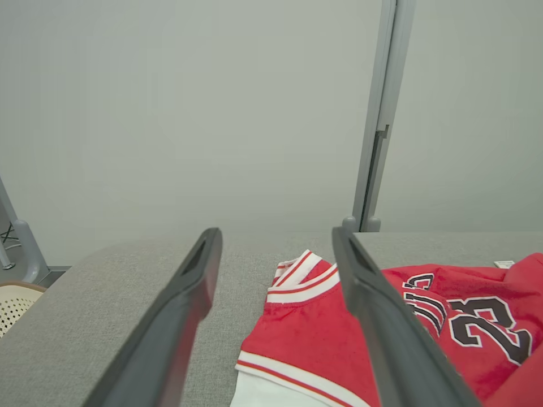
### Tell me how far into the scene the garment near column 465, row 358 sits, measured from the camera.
23.5 centimetres.

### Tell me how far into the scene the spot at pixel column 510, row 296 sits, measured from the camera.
28.3 centimetres.

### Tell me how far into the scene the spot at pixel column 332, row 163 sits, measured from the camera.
74.1 centimetres.

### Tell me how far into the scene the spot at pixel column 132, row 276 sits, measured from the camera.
38.8 centimetres.

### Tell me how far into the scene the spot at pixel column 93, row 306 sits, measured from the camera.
33.6 centimetres.

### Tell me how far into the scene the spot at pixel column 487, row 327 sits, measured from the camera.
25.3 centimetres.

